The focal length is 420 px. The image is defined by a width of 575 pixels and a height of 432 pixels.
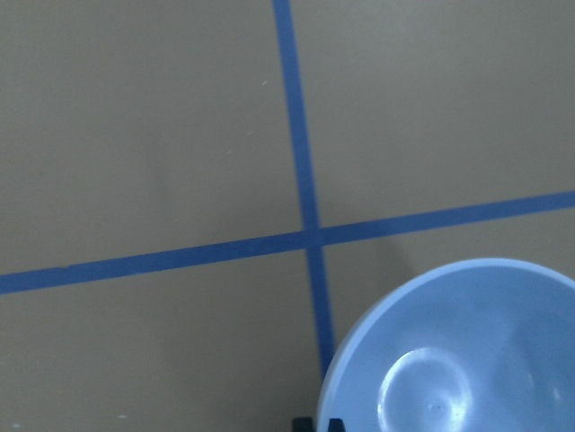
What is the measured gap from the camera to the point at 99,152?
21.8 cm

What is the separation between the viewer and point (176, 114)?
222 mm

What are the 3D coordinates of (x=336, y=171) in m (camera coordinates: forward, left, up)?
(0.227, -0.027, 0.025)

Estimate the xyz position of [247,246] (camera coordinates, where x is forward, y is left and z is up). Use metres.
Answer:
(0.221, 0.021, -0.015)

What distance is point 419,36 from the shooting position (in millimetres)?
236

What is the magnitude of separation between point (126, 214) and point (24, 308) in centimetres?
6.8

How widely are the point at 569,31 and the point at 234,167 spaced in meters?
0.214

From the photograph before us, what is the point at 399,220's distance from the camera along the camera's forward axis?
229 millimetres

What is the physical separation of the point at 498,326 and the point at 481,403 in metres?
0.041

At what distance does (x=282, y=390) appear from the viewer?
0.714 feet

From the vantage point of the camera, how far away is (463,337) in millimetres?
201

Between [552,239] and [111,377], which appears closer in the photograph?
[111,377]

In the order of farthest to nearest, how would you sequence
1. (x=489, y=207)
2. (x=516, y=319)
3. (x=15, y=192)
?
1. (x=489, y=207)
2. (x=15, y=192)
3. (x=516, y=319)

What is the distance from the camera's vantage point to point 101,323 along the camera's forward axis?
212 mm

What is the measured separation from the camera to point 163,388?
8.38 inches

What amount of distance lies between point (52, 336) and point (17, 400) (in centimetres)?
3.5

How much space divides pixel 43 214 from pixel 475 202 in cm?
23.2

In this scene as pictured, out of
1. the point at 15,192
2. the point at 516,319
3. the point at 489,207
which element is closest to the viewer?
the point at 516,319

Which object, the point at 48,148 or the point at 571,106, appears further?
the point at 571,106

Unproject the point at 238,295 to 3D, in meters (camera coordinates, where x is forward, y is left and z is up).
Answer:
(0.219, 0.026, -0.041)

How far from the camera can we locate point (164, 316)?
0.215m

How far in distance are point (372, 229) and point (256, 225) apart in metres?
0.063
